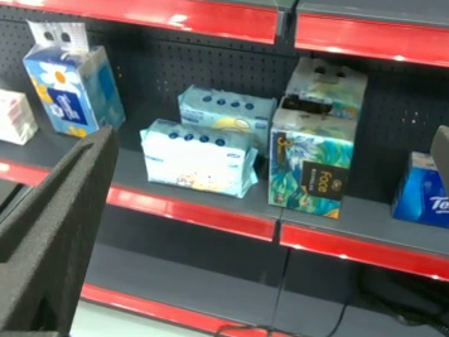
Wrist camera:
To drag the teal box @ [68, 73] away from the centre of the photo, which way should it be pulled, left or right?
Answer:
left
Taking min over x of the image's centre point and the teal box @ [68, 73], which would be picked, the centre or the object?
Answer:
the object
